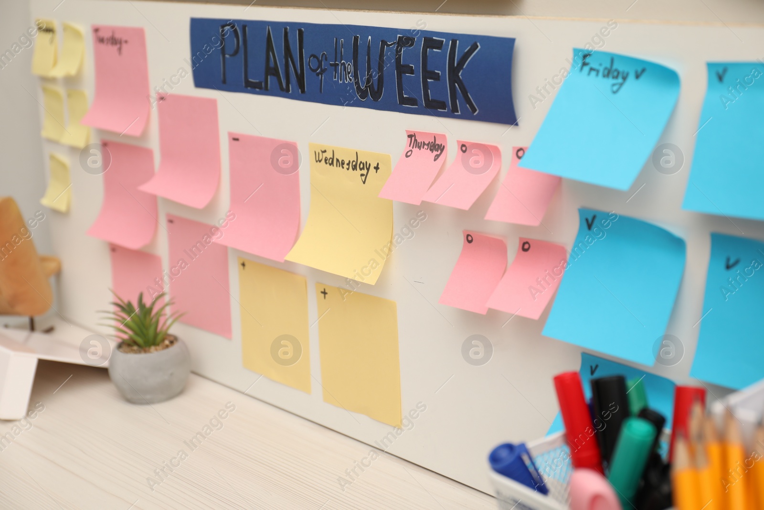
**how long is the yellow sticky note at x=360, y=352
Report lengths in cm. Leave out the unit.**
8.7

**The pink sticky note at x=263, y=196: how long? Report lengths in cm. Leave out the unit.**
8.1

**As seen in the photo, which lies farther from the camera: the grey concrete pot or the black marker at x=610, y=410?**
grey concrete pot

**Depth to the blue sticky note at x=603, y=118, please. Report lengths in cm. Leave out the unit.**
51.6

